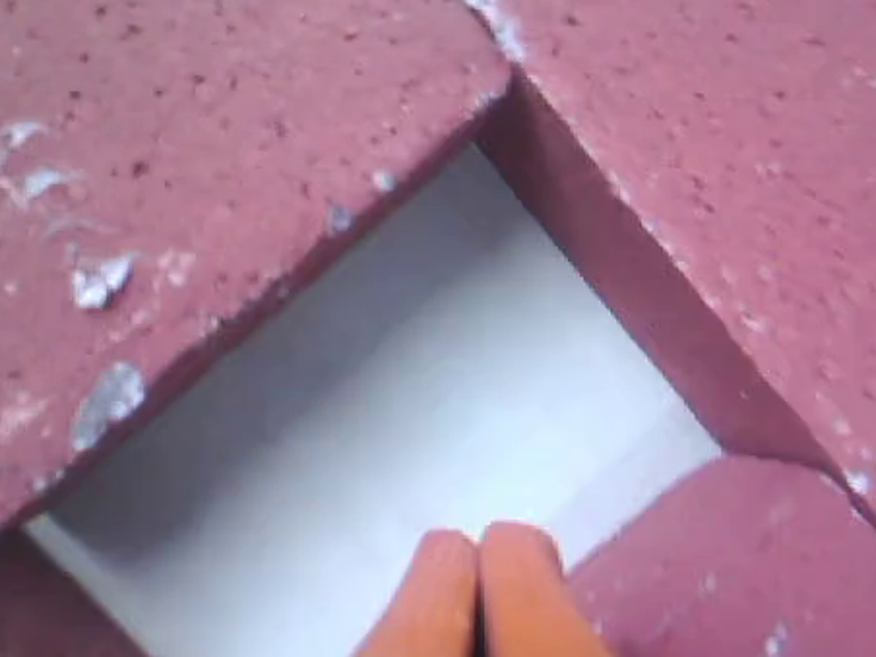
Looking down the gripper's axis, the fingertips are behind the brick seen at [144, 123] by 54 millimeters.
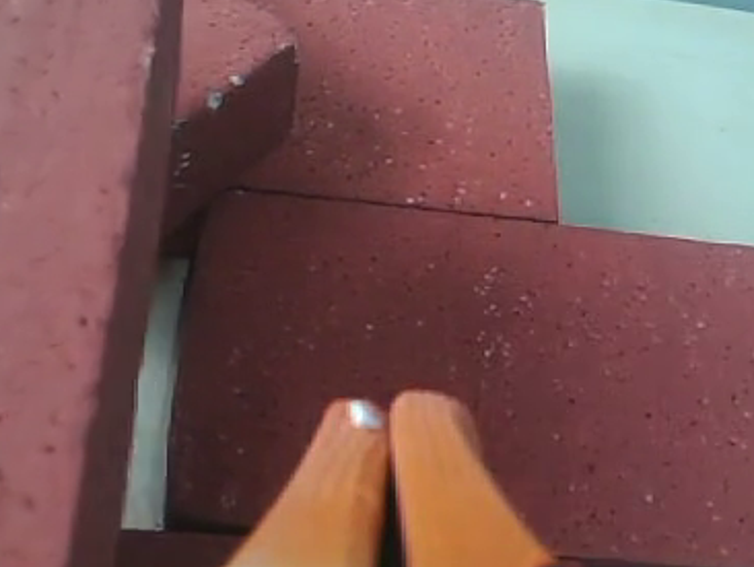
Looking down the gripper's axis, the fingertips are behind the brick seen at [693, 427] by 180 millimeters.
